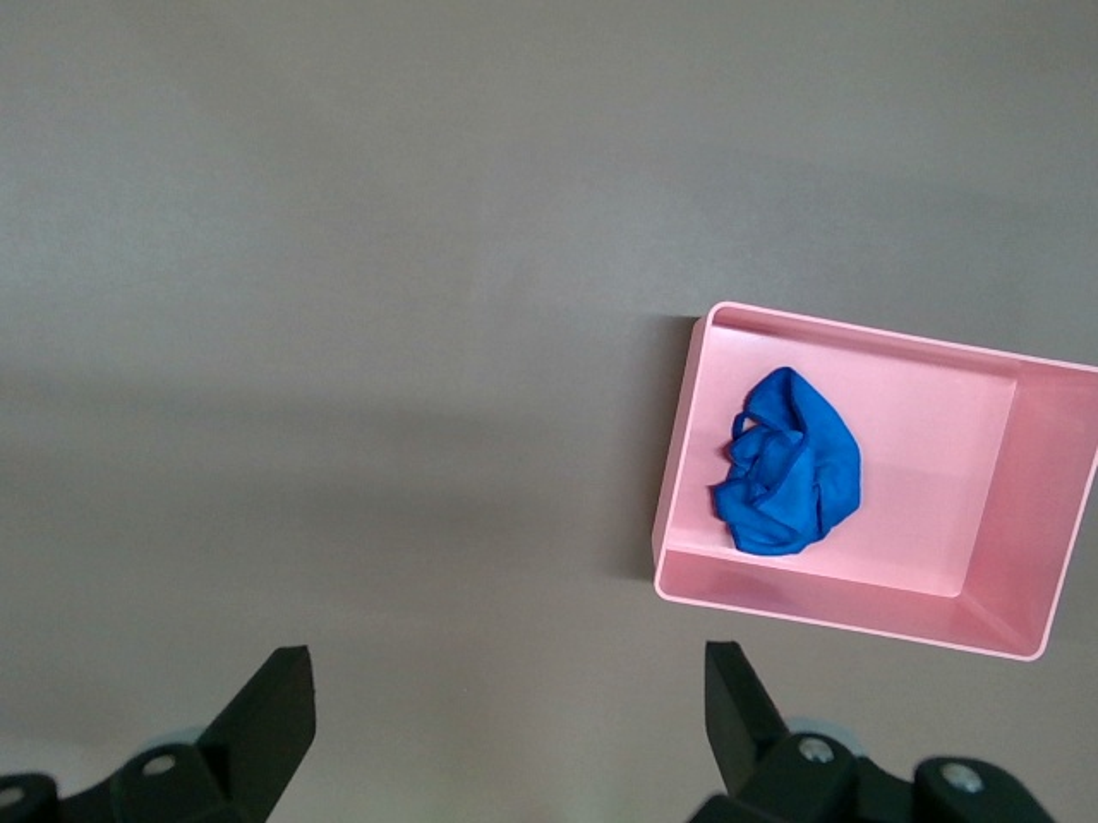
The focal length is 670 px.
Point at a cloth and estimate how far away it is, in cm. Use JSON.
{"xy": [791, 487], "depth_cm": 57.3}
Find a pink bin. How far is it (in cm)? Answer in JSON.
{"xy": [978, 438], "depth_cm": 61.4}
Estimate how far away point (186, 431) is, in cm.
63.3
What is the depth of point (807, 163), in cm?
58.8
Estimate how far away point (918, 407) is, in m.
0.612
